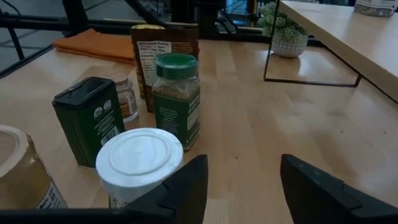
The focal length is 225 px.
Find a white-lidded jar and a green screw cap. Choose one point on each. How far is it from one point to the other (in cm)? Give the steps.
White-lidded jar: at (138, 166), depth ~ 11.3 cm
Green screw cap: at (176, 67), depth ~ 22.4 cm
Difference in the image plane ~ 7.9 cm
Depth difference = 22.4 - 11.3 = 11.1 cm
Straight-line distance = sqrt(difference in the image plane**2 + depth difference**2) = sqrt(7.9**2 + 11.1**2) = 13.6 cm
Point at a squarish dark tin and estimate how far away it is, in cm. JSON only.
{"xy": [90, 119], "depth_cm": 21.6}
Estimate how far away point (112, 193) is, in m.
0.108
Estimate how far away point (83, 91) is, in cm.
21.5
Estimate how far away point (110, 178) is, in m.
0.106
